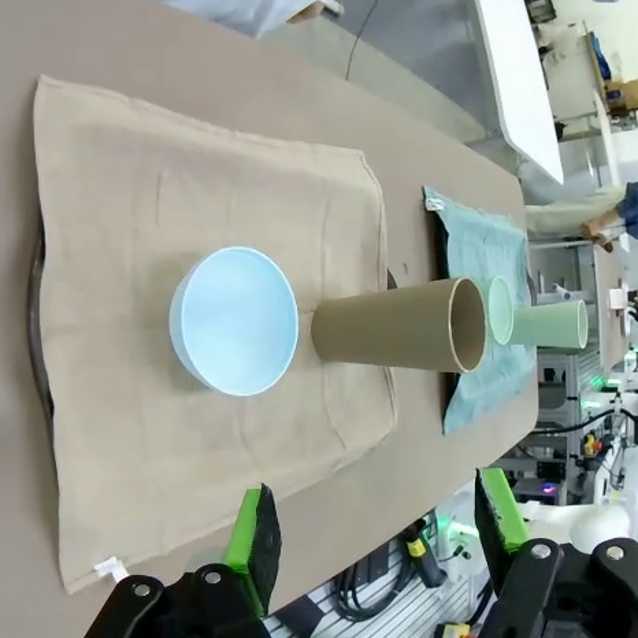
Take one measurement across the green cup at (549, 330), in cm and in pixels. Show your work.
Real size ≈ 7.6 cm
Edge pixels: (549, 304), (549, 347)
Apparent size = 347 - 304 = 43 px
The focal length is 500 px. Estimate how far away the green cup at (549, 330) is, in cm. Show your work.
Depth = focal length × real size / apparent size = 500 × 7.6 / 43 = 88.4 cm
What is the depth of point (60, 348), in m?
0.316
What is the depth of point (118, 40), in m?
0.356
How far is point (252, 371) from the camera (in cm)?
39.7
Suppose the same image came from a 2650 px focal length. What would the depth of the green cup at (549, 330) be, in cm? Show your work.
Depth = focal length × real size / apparent size = 2650 × 7.6 / 43 = 468.4 cm
